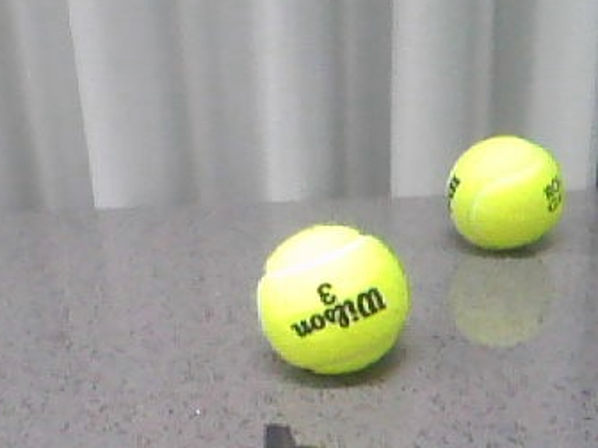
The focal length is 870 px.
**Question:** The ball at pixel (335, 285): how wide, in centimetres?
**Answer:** 6.8

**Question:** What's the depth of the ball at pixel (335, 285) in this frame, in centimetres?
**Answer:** 38.5

